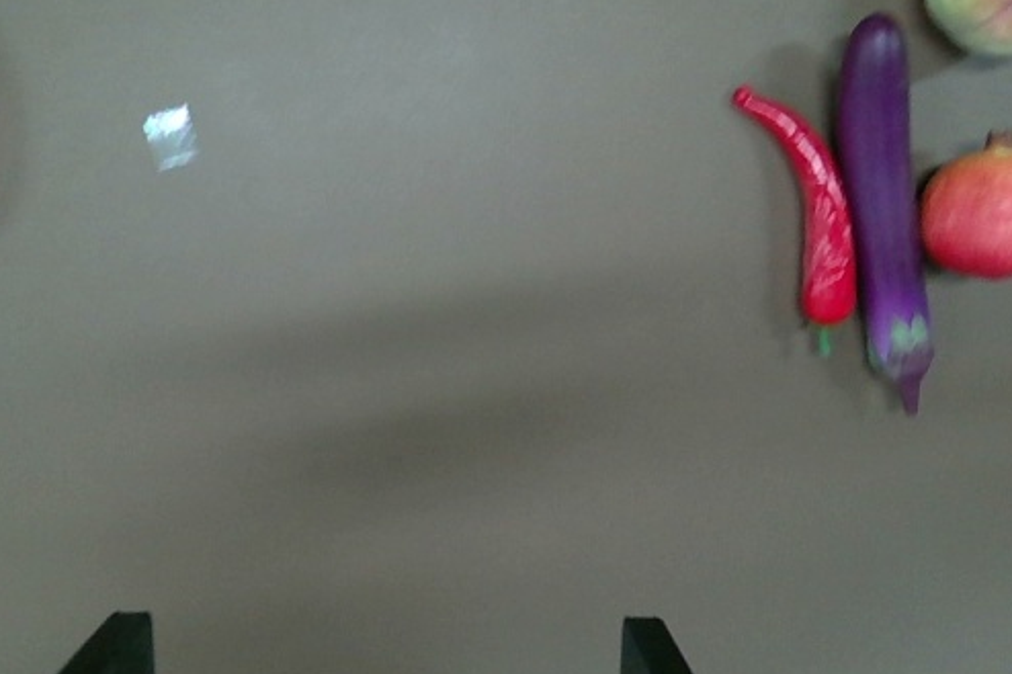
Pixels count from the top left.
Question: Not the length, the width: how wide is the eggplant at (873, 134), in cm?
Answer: around 3.7 centimeters

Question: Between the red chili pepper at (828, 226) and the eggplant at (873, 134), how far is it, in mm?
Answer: around 59 millimeters

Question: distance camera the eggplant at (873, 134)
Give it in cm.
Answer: around 46.9 centimeters

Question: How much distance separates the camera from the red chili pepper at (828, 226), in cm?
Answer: around 49.3 centimeters

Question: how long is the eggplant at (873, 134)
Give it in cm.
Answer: around 23.7 centimeters

